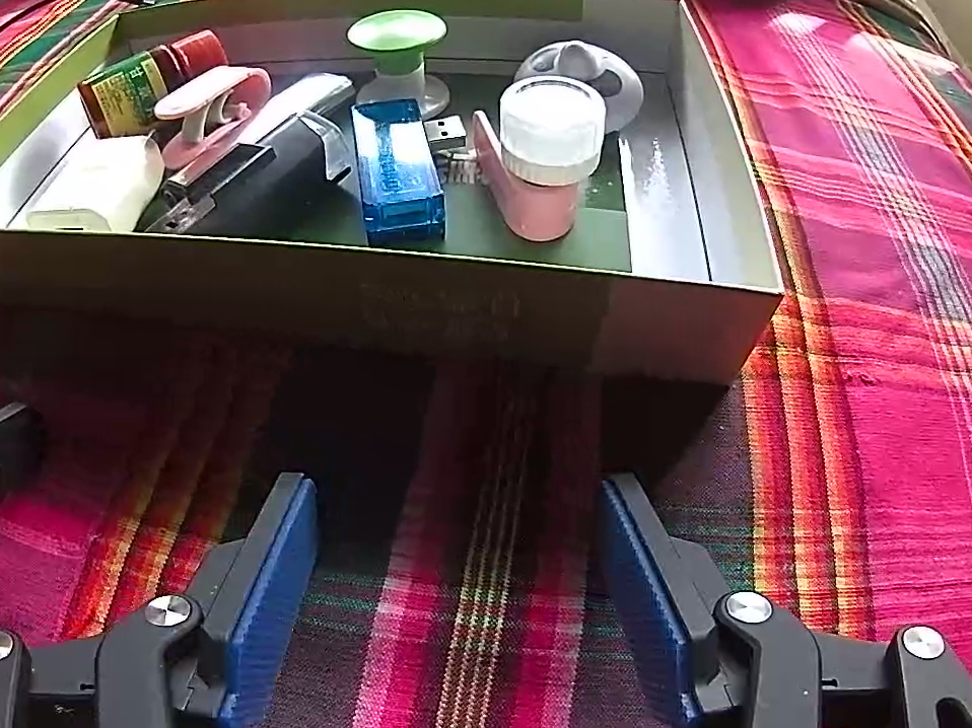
The white cap near <553, 120> has a width of 2.7 cm.
A string stretched from the shallow green box near <688, 298> to the white cap near <553, 120> would measure 6.0 cm.
Between the white cap near <553, 120> and the shallow green box near <688, 298>, the one that comes first in depth is the shallow green box.
